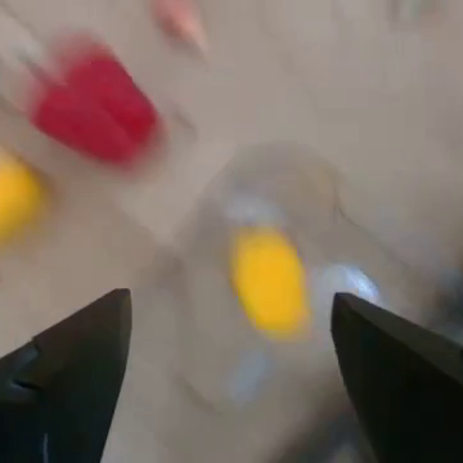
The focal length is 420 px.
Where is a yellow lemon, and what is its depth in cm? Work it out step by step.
Pixel: (266, 265)
Edge pixels: (235, 286), (304, 280)
Apparent size = √((304 − 235)² + (286 − 280)²) = 69 px
Real size ≈ 4.4 cm
Depth = focal length × real size / apparent size = 420 × 4.4 / 69 = 26.8 cm
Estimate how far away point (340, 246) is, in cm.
30.5
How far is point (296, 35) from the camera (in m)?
0.299
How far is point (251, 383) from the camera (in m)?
0.308
